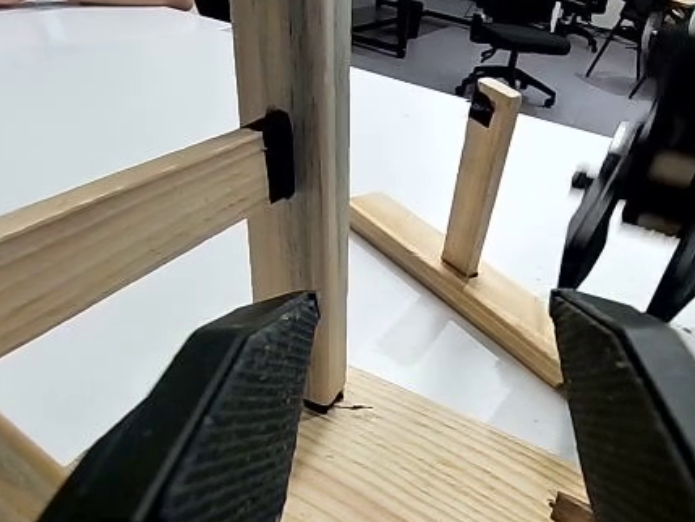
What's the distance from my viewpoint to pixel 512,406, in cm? approx. 25.5 centimetres
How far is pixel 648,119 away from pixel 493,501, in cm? approx. 17.6 centimetres
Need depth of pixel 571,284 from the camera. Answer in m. approx. 0.212 metres
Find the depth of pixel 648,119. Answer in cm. approx. 20.2 centimetres
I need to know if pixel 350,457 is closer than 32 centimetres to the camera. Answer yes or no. yes
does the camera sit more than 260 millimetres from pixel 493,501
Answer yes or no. no
